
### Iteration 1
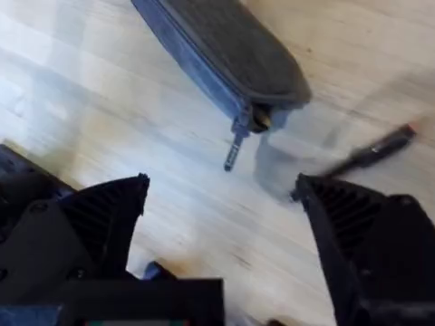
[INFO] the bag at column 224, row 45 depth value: 28 cm

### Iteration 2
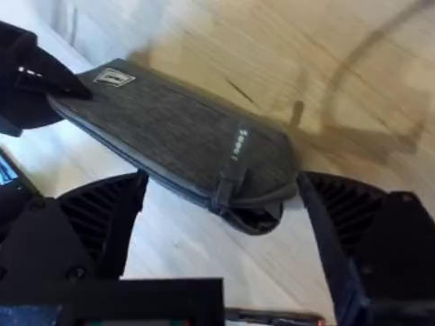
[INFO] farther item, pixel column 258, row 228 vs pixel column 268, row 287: pixel column 268, row 287
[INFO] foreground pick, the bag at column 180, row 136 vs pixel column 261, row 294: the bag at column 180, row 136

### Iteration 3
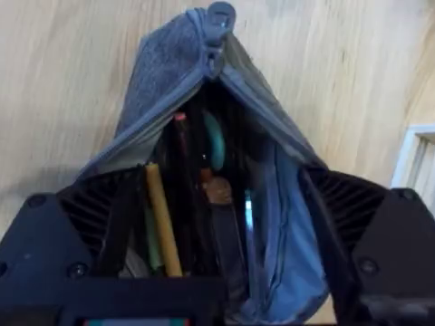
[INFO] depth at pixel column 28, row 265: 11 cm
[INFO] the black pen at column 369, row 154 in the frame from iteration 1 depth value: 31 cm
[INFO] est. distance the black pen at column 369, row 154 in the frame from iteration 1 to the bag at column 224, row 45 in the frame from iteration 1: 17 cm
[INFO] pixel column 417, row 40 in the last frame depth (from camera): 33 cm
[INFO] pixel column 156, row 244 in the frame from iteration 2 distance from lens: 42 cm
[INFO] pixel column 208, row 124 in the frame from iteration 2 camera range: 26 cm
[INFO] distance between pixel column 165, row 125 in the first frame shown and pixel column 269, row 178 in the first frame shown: 14 cm
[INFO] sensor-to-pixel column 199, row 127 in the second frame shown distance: 25 cm
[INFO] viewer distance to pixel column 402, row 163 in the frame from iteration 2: 23 cm
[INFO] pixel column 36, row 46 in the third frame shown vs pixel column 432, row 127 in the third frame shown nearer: pixel column 36, row 46 in the third frame shown
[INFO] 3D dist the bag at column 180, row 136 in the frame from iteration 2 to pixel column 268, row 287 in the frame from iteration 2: 19 cm
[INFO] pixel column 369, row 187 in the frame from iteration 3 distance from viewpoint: 14 cm
